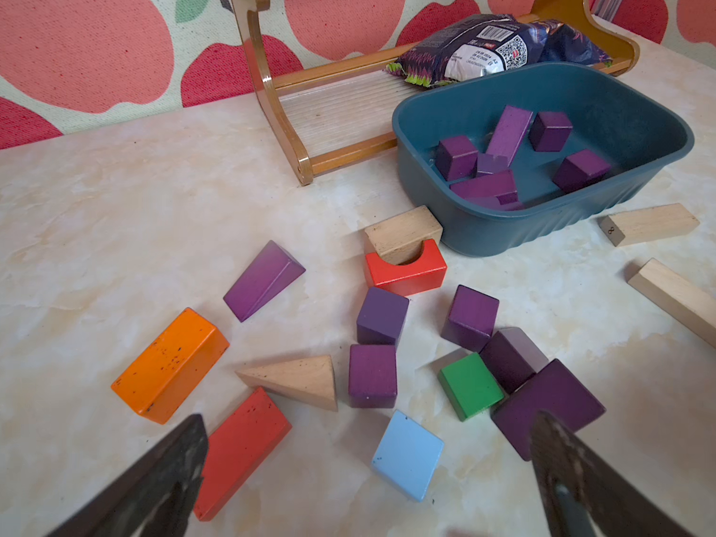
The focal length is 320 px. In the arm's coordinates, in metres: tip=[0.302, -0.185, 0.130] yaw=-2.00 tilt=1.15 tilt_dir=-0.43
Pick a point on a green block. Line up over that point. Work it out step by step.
Green block: at (469, 384)
Going straight down, the gripper lands at: (365, 473)
Gap right in the image ≈ 0.068 m
Gap up in the image ≈ 0.043 m
Image right, in the arm's axes = (cos(yaw), sin(yaw)) = (cos(-2.00), sin(-2.00)) = (-0.416, -0.909)
Image up, in the arm's axes = (-sin(yaw), cos(yaw)) = (0.909, -0.416)
Move = gap right · image right + gap up · image up = 0.068 · (-0.416, -0.909) + 0.043 · (0.909, -0.416) = (0.011, -0.080) m
Target = tip + move = (0.302, -0.185) + (0.011, -0.080) = (0.313, -0.265) m
Distance to move = √(0.011² + (-0.080)²) = 0.081 m
Lined up before moving (within 0.02 m)? 0.081 ≥ 0.02, so no
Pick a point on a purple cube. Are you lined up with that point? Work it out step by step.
Purple cube: at (472, 312)
Going straight down, the gripper lands at: (365, 473)
Gap right in the image ≈ 0.074 m
Gap up in the image ≈ 0.083 m
Image right, in the arm's axes = (cos(yaw), sin(yaw)) = (cos(-2.00), sin(-2.00)) = (-0.416, -0.909)
Image up, in the arm's axes = (-sin(yaw), cos(yaw)) = (0.909, -0.416)
Move = gap right · image right + gap up · image up = 0.074 · (-0.416, -0.909) + 0.083 · (0.909, -0.416) = (0.045, -0.102) m
Target = tip + move = (0.302, -0.185) + (0.045, -0.102) = (0.347, -0.287) m
Distance to move = √(0.045² + (-0.102)²) = 0.111 m
Lined up (within 0.02 m)? 0.111 ≥ 0.02, so no
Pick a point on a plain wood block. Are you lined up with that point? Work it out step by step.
Plain wood block: at (693, 308)
Going straight down, the gripper lands at: (365, 473)
Gap right in the image ≈ 0.242 m
Gap up in the image ≈ 0.092 m
Image right, in the arm's axes = (cos(yaw), sin(yaw)) = (cos(-2.00), sin(-2.00)) = (-0.416, -0.909)
Image up, in the arm's axes = (-sin(yaw), cos(yaw)) = (0.909, -0.416)
Move = gap right · image right + gap up · image up = 0.242 · (-0.416, -0.909) + 0.092 · (0.909, -0.416) = (-0.017, -0.258) m
Target = tip + move = (0.302, -0.185) + (-0.017, -0.258) = (0.285, -0.443) m
Distance to move = √((-0.017)² + (-0.258)²) = 0.259 m
Lined up (within 0.02 m)? 0.259 ≥ 0.02, so no
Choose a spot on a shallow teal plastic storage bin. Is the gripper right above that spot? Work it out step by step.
Shallow teal plastic storage bin: at (624, 126)
Going straight down, the gripper lands at: (365, 473)
Gap right in the image ≈ 0.258 m
Gap up in the image ≈ 0.262 m
Image right, in the arm's axes = (cos(yaw), sin(yaw)) = (cos(-2.00), sin(-2.00)) = (-0.416, -0.909)
Image up, in the arm's axes = (-sin(yaw), cos(yaw)) = (0.909, -0.416)
Move = gap right · image right + gap up · image up = 0.258 · (-0.416, -0.909) + 0.262 · (0.909, -0.416) = (0.131, -0.344) m
Target = tip + move = (0.302, -0.185) + (0.131, -0.344) = (0.433, -0.529) m
Distance to move = √(0.131² + (-0.344)²) = 0.368 m
Lined up (within 0.02 m)? 0.368 ≥ 0.02, so no
